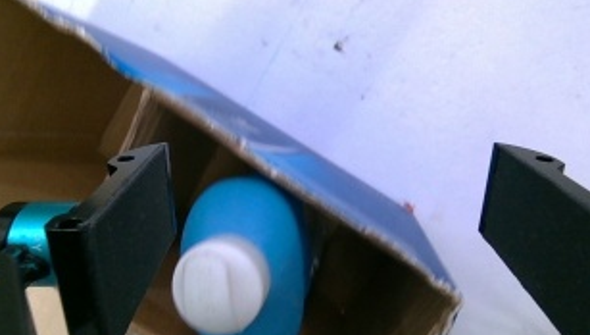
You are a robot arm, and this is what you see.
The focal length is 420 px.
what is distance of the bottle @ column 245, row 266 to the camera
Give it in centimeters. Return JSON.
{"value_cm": 13.8}
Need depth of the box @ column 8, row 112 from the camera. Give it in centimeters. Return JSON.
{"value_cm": 23.4}
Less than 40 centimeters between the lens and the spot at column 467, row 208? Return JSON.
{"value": true}
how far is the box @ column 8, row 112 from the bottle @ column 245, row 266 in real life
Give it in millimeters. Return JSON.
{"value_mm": 186}
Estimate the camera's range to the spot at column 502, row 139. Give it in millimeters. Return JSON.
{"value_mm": 307}
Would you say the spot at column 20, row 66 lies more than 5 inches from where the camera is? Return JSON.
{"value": true}
